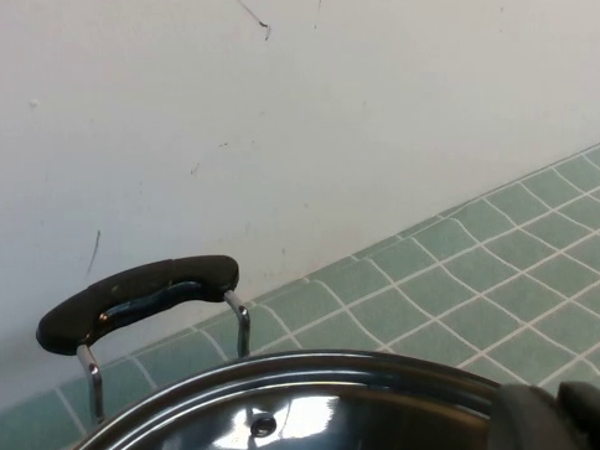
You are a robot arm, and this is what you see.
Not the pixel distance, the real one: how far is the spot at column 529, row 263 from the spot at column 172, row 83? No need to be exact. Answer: around 42 centimetres
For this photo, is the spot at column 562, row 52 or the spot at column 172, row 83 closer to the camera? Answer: the spot at column 172, row 83
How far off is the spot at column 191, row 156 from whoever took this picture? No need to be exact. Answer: around 43 centimetres
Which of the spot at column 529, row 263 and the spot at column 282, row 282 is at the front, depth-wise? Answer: the spot at column 282, row 282
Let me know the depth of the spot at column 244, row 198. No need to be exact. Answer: around 48 centimetres
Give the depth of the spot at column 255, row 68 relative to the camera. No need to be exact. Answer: around 41 centimetres
